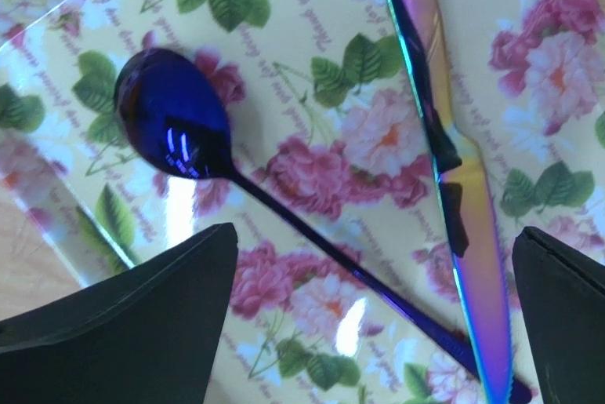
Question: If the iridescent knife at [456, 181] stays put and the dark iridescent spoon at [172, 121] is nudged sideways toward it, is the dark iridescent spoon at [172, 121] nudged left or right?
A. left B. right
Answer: B.

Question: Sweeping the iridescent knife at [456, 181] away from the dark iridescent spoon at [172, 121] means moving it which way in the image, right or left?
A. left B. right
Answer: B.

